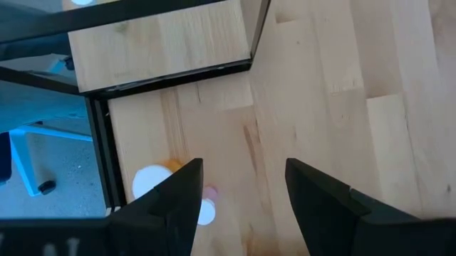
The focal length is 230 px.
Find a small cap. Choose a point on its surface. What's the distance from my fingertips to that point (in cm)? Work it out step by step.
Where the fingertips would meet: pixel (251, 165), depth ≈ 10.9 cm
Small cap: pixel (206, 217), depth ≈ 24.5 cm
Forward = object depth − fingertip depth = 24.5 − 10.9 = 13.6 cm
Right of the fingertips ≈ -3.4 cm
Down from the fingertips ≈ 7.9 cm
Distance = √(forward² + right² + down²) = √(13.6² + (-3.4)² + 7.9²) = 16.1 cm
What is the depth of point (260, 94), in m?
0.297
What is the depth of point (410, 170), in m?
0.291
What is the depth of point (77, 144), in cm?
114.2
